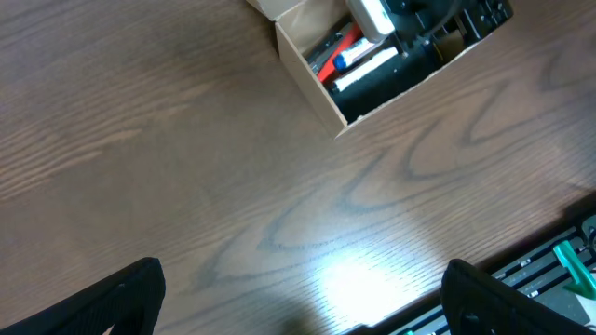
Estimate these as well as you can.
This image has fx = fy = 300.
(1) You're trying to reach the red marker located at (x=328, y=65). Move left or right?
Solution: Right
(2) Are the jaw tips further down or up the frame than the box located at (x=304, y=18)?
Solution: Down
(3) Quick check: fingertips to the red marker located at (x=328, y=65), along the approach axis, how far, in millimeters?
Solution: 344 millimeters
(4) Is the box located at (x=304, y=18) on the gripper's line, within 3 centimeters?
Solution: Nope
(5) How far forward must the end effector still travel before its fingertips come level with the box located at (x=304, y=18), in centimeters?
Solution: 31.6 centimeters
